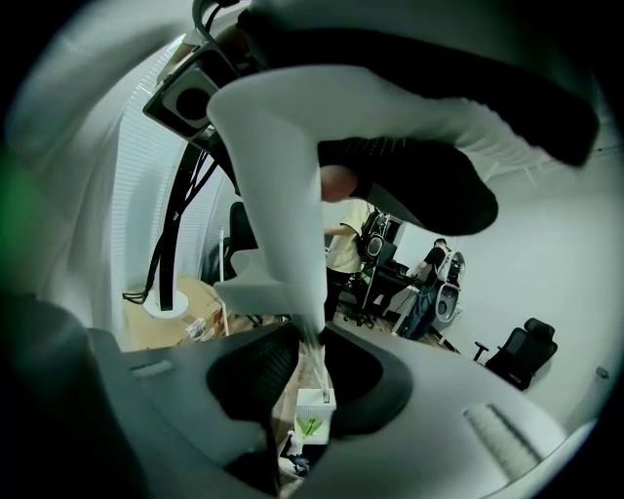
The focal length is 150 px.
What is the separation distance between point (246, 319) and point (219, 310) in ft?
1.962

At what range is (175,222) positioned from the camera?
0.458 meters

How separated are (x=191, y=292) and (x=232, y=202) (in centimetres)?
90.4

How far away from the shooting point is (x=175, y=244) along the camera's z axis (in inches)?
19.71

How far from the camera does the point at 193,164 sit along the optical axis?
1.423 feet

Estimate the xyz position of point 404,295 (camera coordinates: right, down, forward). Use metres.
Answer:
(1.799, 0.901, 2.492)

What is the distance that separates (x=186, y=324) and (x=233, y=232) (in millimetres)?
655

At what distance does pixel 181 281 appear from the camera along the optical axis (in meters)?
0.821

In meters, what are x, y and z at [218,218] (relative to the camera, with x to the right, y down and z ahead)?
(-0.831, -0.275, 1.199)

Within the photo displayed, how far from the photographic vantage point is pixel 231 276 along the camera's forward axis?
1053 millimetres

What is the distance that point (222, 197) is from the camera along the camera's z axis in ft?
3.724

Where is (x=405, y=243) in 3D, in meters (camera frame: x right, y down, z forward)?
(1.721, -0.107, 2.418)

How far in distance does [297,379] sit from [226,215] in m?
1.517

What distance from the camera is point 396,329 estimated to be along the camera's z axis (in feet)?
6.342

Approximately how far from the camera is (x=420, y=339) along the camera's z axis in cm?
191.2

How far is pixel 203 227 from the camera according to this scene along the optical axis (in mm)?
1043
